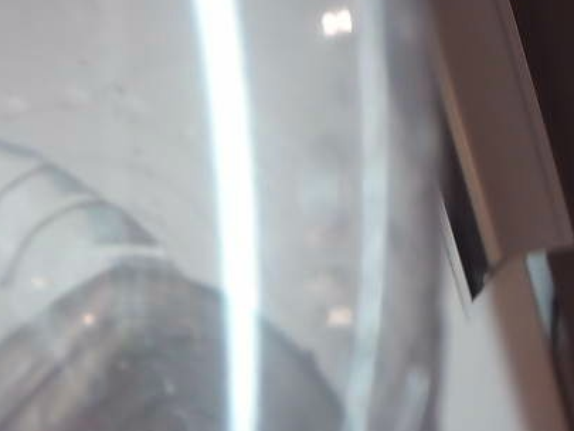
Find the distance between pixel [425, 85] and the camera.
48.9 cm
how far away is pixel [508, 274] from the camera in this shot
54.0 cm
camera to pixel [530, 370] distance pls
53.7 cm
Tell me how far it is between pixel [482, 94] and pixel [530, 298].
18.0 cm
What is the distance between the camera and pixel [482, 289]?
49.0 cm
